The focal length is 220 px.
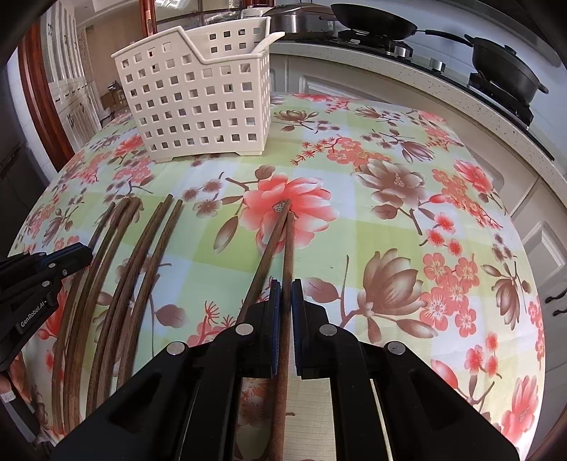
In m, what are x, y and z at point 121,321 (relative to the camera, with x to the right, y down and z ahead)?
(-0.116, 0.062, 0.114)

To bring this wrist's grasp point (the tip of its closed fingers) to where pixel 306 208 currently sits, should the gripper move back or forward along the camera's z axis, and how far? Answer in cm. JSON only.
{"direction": "forward", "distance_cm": 4.6}

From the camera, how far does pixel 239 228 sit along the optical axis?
0.163 meters

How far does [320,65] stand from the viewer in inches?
18.29

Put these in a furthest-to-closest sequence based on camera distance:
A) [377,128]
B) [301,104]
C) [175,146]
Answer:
1. [301,104]
2. [377,128]
3. [175,146]

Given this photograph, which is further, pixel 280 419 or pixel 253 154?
pixel 253 154

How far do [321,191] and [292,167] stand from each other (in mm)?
43

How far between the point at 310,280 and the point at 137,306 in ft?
0.399

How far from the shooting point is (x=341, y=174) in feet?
0.664

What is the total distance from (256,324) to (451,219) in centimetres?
20.0

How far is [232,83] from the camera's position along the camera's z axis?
0.503 ft

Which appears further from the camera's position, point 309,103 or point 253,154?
point 309,103

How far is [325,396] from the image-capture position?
0.094 meters

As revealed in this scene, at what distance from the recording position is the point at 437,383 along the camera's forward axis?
0.044m

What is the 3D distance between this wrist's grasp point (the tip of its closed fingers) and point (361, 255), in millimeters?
60

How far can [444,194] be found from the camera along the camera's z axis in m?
0.191

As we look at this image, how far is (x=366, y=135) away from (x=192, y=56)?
0.226 meters

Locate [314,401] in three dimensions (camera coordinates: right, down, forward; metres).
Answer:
(0.016, 0.091, 0.093)

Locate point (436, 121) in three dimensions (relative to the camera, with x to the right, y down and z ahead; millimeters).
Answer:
(307, -228, 321)

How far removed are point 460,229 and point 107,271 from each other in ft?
1.061

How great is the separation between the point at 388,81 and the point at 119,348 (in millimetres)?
594

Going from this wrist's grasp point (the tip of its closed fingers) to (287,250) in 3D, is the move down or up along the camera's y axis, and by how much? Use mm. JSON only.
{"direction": "up", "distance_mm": 26}

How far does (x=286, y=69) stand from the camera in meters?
0.565

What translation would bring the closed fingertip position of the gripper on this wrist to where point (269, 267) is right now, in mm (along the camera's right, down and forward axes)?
(-12, -14, 14)

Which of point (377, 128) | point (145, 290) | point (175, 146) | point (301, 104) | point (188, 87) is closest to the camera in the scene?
point (145, 290)

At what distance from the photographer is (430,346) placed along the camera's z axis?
106mm

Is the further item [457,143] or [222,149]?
[457,143]
